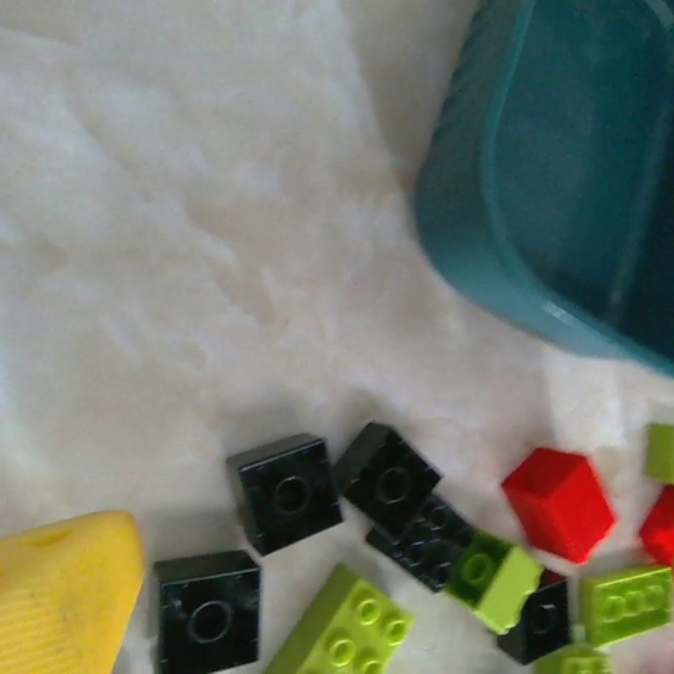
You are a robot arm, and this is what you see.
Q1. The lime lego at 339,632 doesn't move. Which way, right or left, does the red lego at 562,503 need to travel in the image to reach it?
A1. left

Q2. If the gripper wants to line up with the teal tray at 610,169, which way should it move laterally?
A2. right

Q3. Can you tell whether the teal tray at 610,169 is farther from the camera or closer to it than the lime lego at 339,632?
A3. farther

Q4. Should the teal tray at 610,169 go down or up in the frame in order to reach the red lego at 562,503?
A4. down

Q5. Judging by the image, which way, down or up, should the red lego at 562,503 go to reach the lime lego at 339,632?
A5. down

